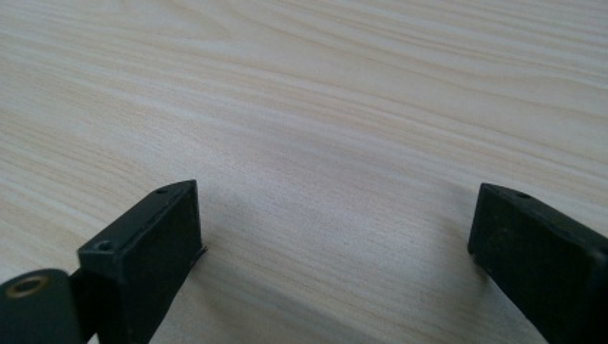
viewer distance to the point at (572, 30) (cm) ... 15
viewer distance to the point at (443, 288) (cm) ... 10
viewer distance to the point at (570, 32) (cm) ... 15
viewer distance to the point at (277, 134) (cm) ... 12
